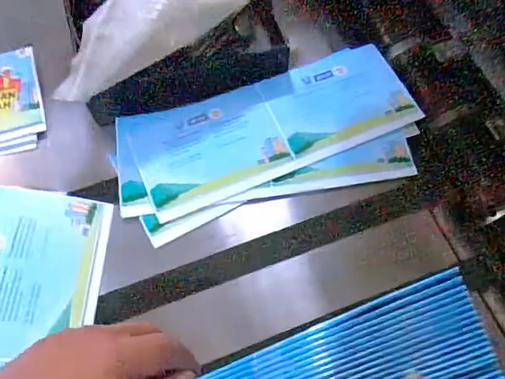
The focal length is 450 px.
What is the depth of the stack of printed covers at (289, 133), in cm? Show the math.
Endpoints: (118, 186), (415, 101)
Real size ≈ 33.3 cm
Size in pixels = √((415 − 118)² + (186 − 101)²) = 309 px
Distance = focal length × real size / size in pixels = 450 × 33.3 / 309 = 48.5 cm
